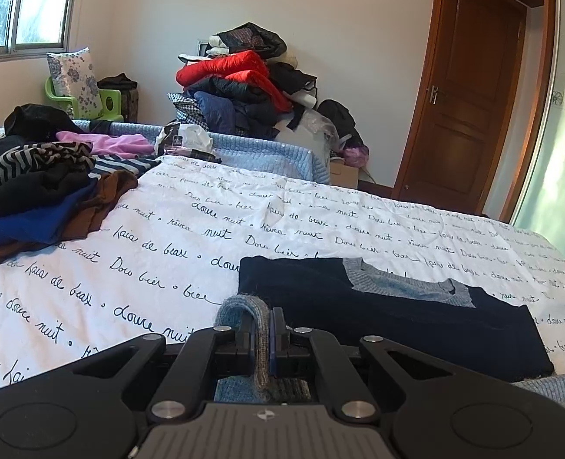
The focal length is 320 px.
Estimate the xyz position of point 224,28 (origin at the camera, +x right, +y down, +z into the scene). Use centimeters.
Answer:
(-43.1, -158.4, 216.7)

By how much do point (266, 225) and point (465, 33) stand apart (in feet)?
8.569

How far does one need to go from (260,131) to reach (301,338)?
6.035 ft

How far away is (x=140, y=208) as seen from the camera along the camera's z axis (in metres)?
0.494

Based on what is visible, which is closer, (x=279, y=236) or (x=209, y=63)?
(x=279, y=236)

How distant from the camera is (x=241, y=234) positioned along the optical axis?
0.488 meters

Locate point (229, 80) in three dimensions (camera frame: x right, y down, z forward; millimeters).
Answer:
(-289, -843, 1676)

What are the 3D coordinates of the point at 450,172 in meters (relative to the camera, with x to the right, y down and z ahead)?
(1.449, -0.499, 2.499)

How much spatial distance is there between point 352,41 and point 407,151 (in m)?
0.979

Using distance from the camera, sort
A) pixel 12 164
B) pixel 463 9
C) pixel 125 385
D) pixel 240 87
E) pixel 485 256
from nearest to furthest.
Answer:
pixel 125 385 → pixel 12 164 → pixel 485 256 → pixel 240 87 → pixel 463 9

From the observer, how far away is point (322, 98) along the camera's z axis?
2353mm

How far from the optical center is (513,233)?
72.9 centimetres

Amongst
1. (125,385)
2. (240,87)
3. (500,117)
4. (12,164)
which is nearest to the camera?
(125,385)

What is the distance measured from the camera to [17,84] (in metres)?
1.404

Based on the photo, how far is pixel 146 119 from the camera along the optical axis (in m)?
2.543

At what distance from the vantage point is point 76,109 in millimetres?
1627

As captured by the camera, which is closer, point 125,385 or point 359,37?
point 125,385

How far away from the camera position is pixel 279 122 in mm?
1986

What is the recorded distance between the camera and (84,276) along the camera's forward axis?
33.7 cm

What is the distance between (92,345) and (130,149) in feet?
2.501

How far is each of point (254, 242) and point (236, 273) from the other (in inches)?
3.22

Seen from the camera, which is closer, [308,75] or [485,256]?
[485,256]

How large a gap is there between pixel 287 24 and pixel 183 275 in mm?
2391
